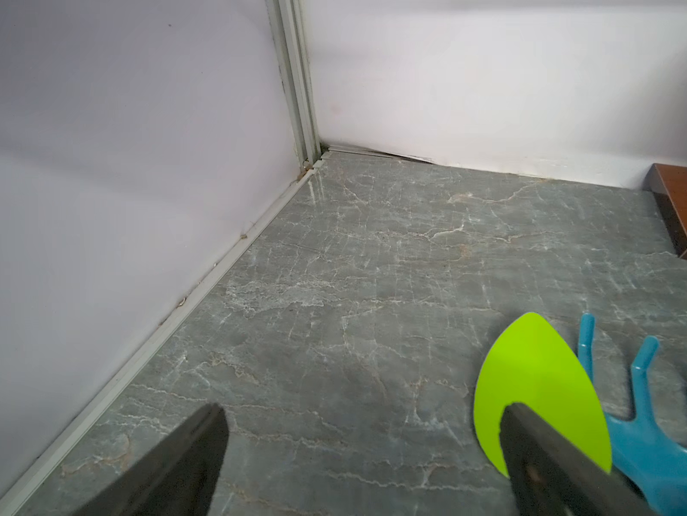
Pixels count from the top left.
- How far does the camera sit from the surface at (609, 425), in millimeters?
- 167 millimeters or so.
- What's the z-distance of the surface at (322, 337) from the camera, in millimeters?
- Looks like 237 millimeters.
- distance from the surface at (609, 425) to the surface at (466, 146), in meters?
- Best guess: 0.337 meters.
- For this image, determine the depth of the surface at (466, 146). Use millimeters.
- Looks like 401 millimeters.
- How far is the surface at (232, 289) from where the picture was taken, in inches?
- It's roughly 11.2 inches from the lens.
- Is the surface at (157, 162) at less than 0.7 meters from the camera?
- Yes.
